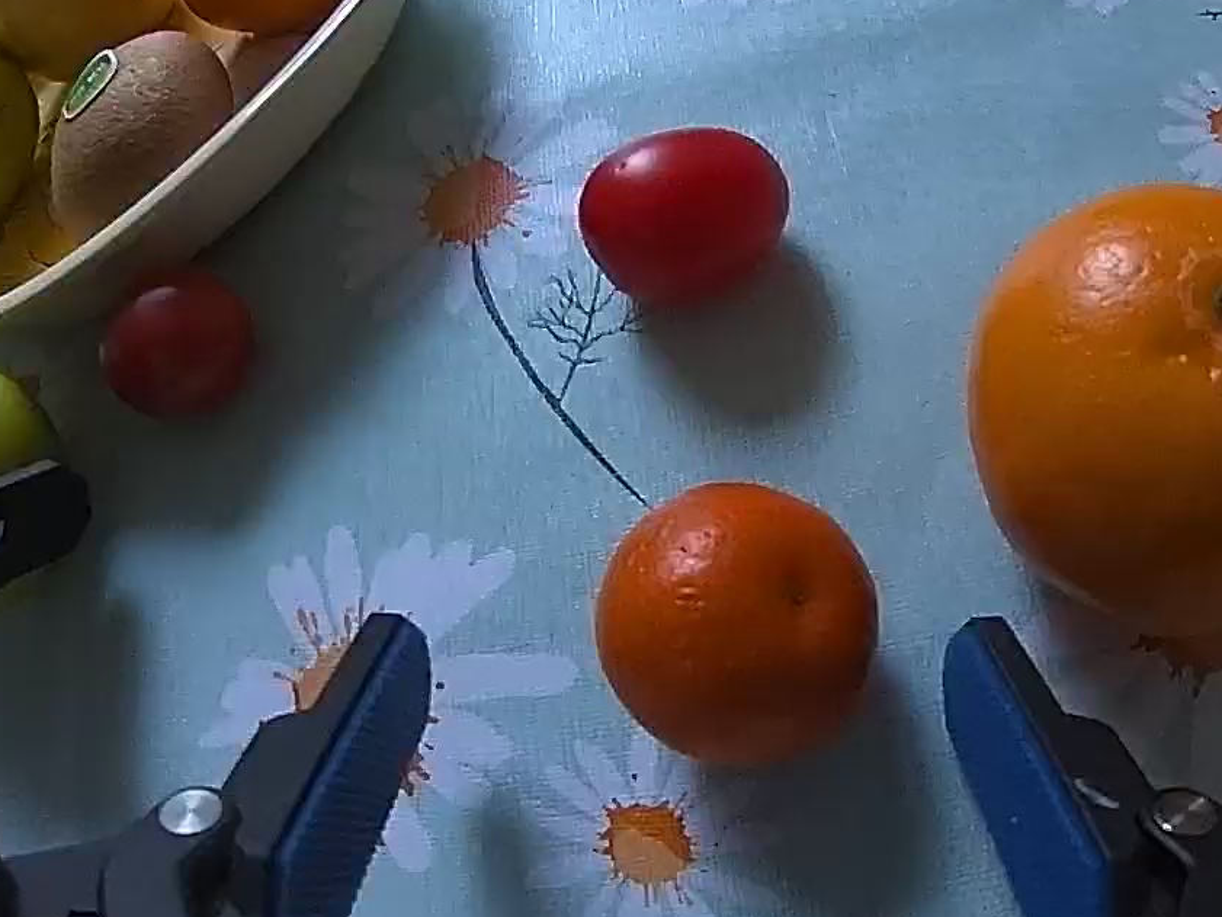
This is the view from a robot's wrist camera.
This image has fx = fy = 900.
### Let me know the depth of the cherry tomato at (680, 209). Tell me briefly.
The estimated depth of the cherry tomato at (680, 209) from the camera is 14.0 centimeters.

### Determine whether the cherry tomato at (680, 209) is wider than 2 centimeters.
Yep.

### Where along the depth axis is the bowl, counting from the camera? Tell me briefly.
Looking through the camera, the bowl is about 16.2 centimeters away.

